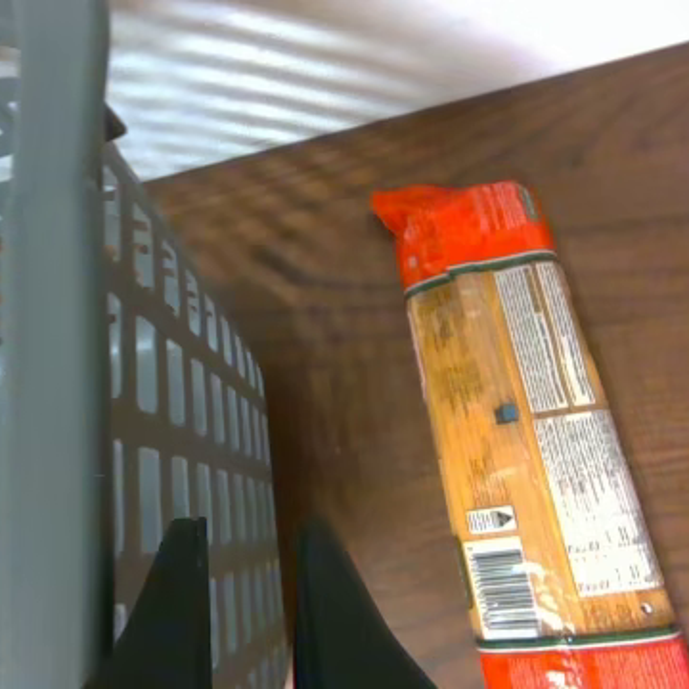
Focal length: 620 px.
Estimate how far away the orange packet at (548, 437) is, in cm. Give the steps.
Real span ≈ 8.4 cm
Edge pixels: (438, 463), (613, 422)
Apparent span = √((613 - 438)² + (463 - 422)²) = 180 px
Distance = focal length × real span / apparent span = 620 × 8.4 / 180 = 28.9 cm
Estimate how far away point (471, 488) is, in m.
0.306
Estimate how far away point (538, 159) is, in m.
0.365
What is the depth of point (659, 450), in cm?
30.7
